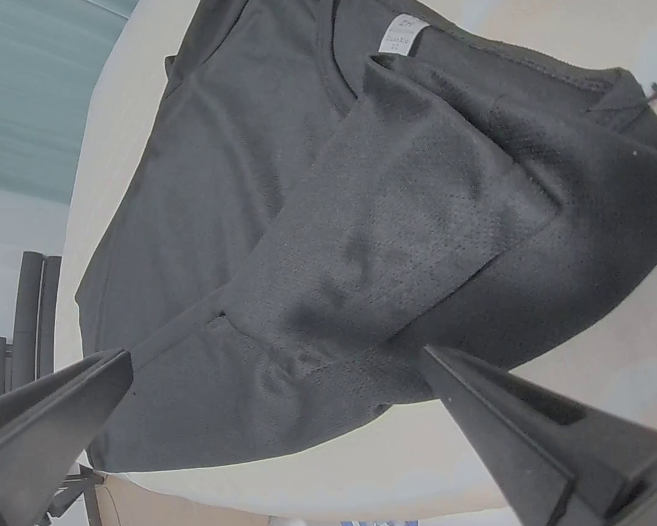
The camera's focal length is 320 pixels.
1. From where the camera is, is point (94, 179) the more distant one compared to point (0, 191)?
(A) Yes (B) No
B
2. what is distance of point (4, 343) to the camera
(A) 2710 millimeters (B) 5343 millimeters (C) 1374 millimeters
C
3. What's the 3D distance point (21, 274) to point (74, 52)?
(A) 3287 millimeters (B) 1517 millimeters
B
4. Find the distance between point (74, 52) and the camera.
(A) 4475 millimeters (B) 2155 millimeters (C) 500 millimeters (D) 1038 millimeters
D
